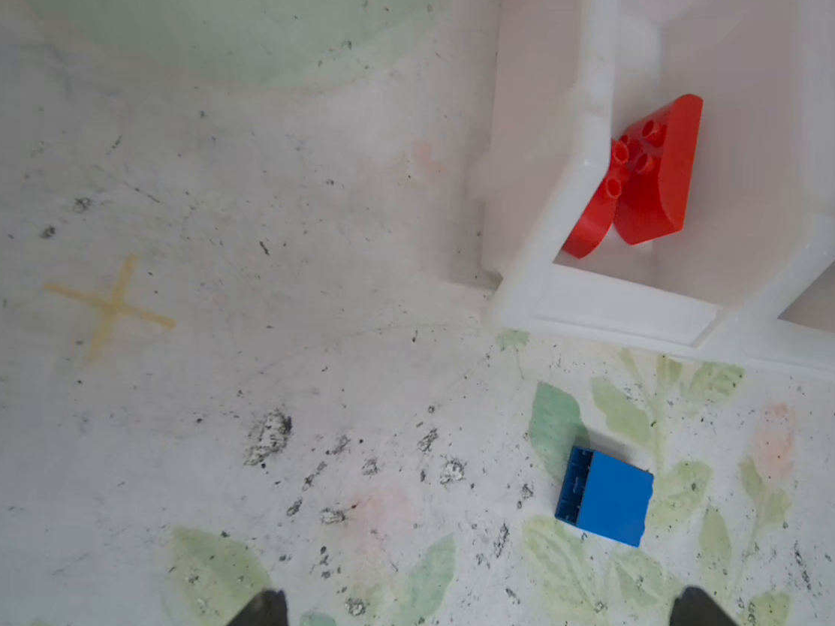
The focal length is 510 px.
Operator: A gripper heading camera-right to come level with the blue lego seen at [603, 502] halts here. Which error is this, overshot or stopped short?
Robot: stopped short
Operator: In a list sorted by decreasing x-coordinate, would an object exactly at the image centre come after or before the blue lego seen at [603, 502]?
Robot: after
